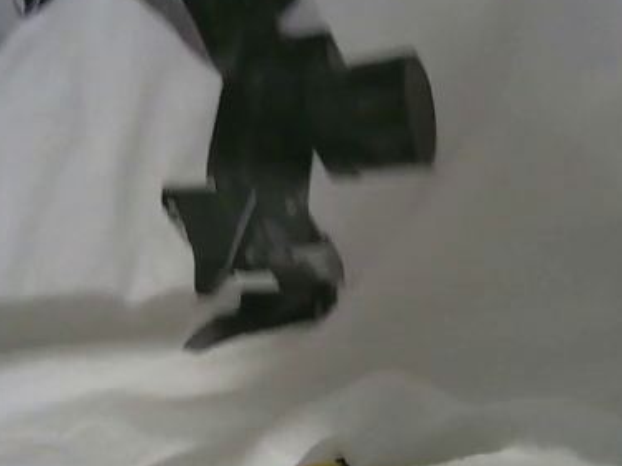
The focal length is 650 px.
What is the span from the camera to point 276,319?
250 mm

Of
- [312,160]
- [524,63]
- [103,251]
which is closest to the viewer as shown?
[524,63]

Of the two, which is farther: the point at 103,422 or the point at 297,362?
the point at 103,422

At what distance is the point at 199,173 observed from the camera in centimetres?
23.9

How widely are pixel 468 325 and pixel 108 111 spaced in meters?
0.150

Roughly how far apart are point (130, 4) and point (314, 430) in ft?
0.555

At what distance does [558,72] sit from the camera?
18.7cm

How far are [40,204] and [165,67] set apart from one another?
3.32 inches

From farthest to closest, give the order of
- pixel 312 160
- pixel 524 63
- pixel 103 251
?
pixel 103 251 → pixel 312 160 → pixel 524 63

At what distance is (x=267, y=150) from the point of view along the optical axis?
227 millimetres

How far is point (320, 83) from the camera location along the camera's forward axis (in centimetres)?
21.2

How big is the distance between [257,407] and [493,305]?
10.9 centimetres

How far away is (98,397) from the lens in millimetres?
296

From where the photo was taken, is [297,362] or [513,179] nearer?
[513,179]

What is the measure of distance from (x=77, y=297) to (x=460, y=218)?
0.544ft

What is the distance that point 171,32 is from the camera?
0.223 m

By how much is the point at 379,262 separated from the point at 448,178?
3.9 cm

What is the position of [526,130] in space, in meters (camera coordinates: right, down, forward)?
(0.065, -0.031, 0.195)

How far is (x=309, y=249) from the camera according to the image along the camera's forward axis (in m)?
0.235

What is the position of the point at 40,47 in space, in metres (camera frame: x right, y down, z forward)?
(-0.097, -0.066, 0.242)

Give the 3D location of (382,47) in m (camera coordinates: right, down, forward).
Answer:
(0.022, -0.057, 0.201)

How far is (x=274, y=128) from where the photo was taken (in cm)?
22.3
